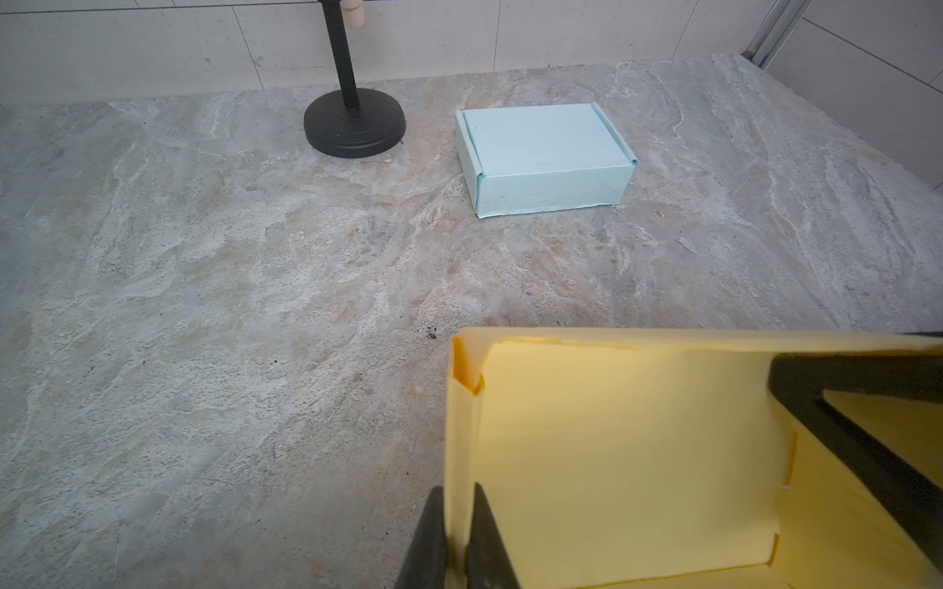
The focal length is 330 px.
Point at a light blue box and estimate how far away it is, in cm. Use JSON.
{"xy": [545, 158], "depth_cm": 30.8}
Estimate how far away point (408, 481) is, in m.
0.202
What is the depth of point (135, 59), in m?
0.408
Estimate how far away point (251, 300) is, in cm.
26.5
